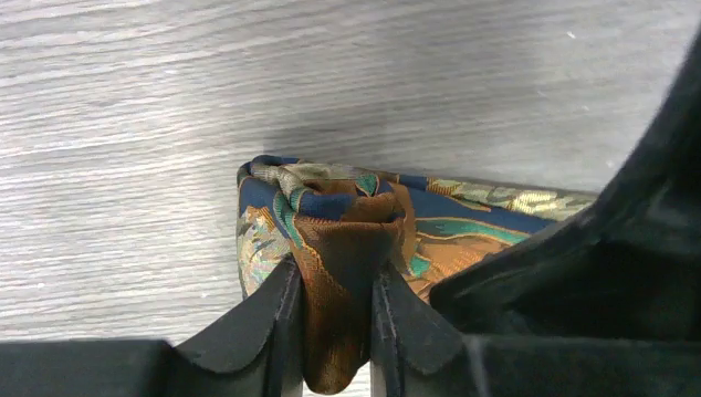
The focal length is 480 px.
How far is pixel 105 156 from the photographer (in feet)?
0.58

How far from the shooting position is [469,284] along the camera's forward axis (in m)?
0.10

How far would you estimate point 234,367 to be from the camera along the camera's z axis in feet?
0.21

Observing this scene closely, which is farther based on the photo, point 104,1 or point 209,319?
point 209,319

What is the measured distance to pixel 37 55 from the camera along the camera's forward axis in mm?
168

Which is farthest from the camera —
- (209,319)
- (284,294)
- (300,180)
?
(209,319)

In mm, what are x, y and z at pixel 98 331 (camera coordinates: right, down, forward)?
(-106, 56, 198)

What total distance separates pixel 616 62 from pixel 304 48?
0.11 metres

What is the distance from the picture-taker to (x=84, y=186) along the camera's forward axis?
0.593ft

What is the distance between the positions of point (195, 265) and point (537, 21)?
0.15 meters

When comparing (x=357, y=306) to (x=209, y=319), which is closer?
(x=357, y=306)

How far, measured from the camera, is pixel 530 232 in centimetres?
17.3

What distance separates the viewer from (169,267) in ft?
0.62

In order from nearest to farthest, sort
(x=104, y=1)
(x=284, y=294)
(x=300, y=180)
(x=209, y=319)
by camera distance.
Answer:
(x=284, y=294)
(x=300, y=180)
(x=104, y=1)
(x=209, y=319)

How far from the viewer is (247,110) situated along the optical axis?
0.567ft

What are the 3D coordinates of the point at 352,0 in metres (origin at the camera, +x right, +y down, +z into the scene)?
(0.000, -0.067, 0.163)

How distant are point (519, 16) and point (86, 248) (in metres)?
0.18

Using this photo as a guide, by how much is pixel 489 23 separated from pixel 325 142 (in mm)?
69

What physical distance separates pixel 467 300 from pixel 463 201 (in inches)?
2.95

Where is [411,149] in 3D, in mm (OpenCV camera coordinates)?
(22, -18, 177)

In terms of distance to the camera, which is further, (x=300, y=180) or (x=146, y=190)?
(x=146, y=190)

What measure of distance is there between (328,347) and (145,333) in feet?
0.38

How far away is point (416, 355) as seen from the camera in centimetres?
7.2
